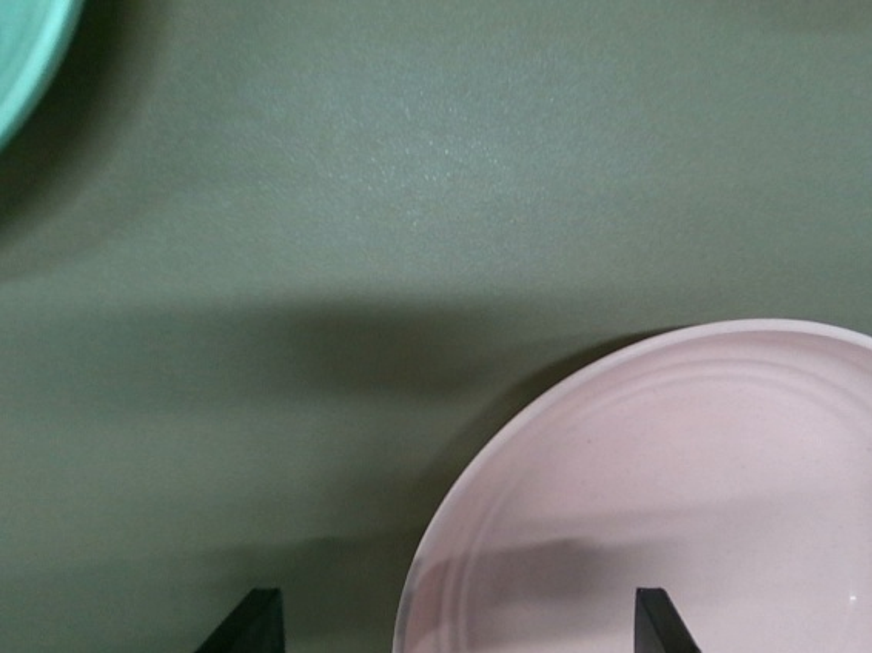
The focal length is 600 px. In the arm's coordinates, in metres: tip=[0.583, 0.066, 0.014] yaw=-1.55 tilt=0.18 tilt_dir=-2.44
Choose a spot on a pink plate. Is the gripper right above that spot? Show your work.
Pink plate: at (781, 473)
Going straight down, the gripper lands at: (457, 571)
Error right in the picture ≈ 0.103 m
Error up in the picture ≈ 0.023 m
Picture right, in the arm's axes = (cos(yaw), sin(yaw)) = (cos(-1.55), sin(-1.55)) = (0.021, -1.000)
Picture up, in the arm's axes = (-sin(yaw), cos(yaw)) = (1.000, 0.021)
Move = error right × picture right + error up × picture up = 0.103 × (0.021, -1.000) + 0.023 × (1.000, 0.021) = (0.025, -0.103) m
New position = tip + move = (0.583, 0.066) + (0.025, -0.103) = (0.608, -0.037) m
Distance to move = √(0.025² + (-0.103)²) = 0.106 m
Lined up (within 0.02 m)? 0.106 ≥ 0.02, so no
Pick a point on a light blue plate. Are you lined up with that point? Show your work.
Light blue plate: at (36, 26)
Going straight down, the gripper lands at: (457, 571)
Error right in the picture ≈ -0.086 m
Error up in the picture ≈ 0.144 m
Picture right, in the arm's axes = (cos(yaw), sin(yaw)) = (cos(-1.55), sin(-1.55)) = (0.021, -1.000)
Picture up, in the arm's axes = (-sin(yaw), cos(yaw)) = (1.000, 0.021)
Move = error right × picture right + error up × picture up = -0.086 × (0.021, -1.000) + 0.144 × (1.000, 0.021) = (0.142, 0.089) m
New position = tip + move = (0.583, 0.066) + (0.142, 0.089) = (0.725, 0.155) m
Distance to move = √(0.142² + 0.089²) = 0.168 m
Lined up (within 0.02 m)? 0.168 ≥ 0.02, so no
